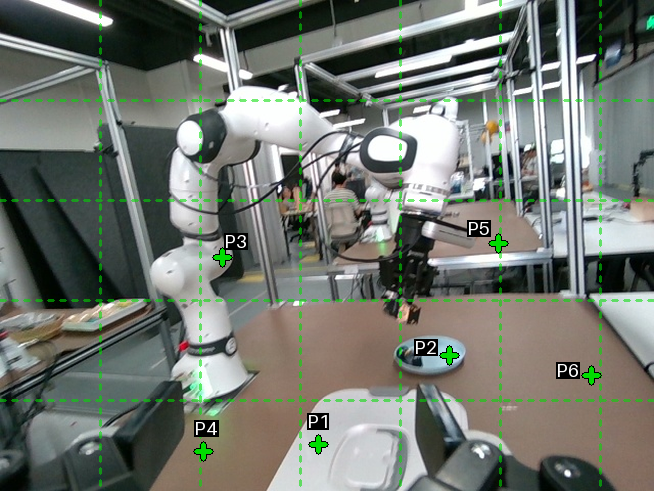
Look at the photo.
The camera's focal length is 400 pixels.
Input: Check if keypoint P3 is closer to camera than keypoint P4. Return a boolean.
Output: False
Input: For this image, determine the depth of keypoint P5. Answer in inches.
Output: About 89.5 in from the camera.
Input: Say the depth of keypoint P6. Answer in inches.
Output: Estimated at 34.5 in.
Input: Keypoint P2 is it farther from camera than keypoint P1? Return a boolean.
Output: True
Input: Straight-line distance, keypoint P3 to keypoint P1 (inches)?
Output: Roughly 22.6 in in a straight line.
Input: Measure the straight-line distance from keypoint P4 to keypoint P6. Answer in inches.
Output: About 33.9 in.
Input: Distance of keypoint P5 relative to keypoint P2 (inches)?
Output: Around 56.3 in, point to point.
